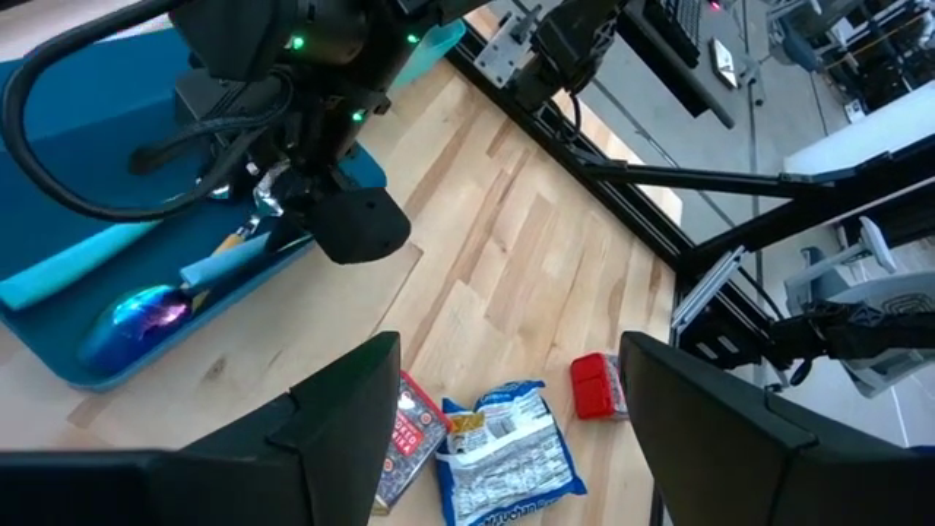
(1) gap between jaw tips and the light blue handle at (27,287)? Use inches.
Solution: 12.5 in.
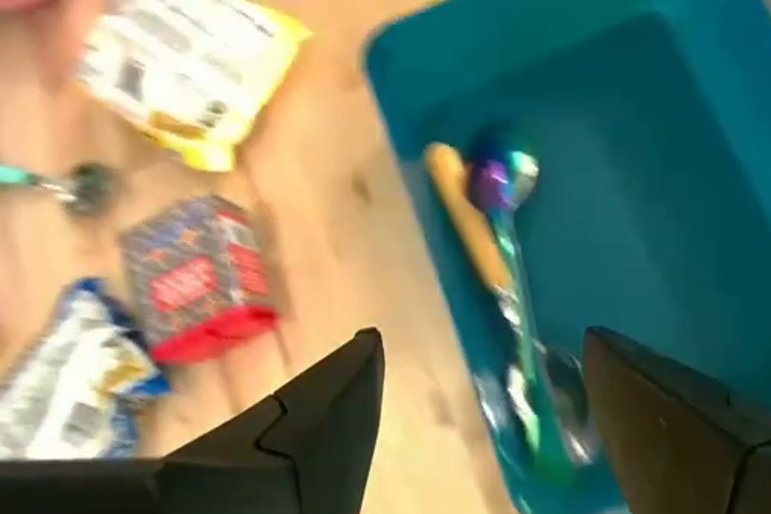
(2) gap between jaw tips and the snack bag at (55,414)? Use inches.
Solution: 12.1 in.
